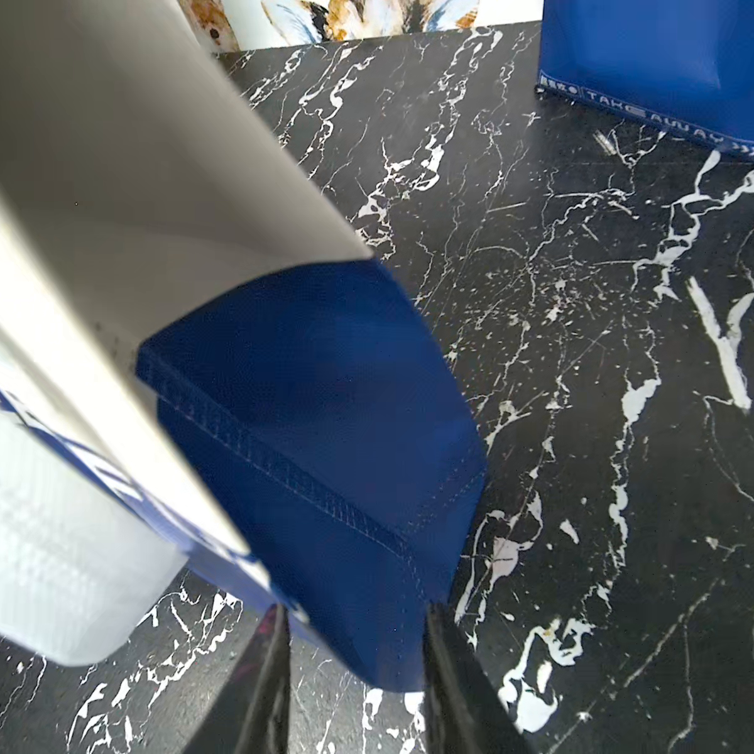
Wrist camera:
Which way is the bag at (x=746, y=76), left or right of the gripper jaws?
Answer: right
What's the depth to the bag at (x=746, y=76)? Use centimeters.
Answer: 24.0cm
how about the bag at (x=746, y=76), up or down from the tool axis in the gripper cam?
Answer: up
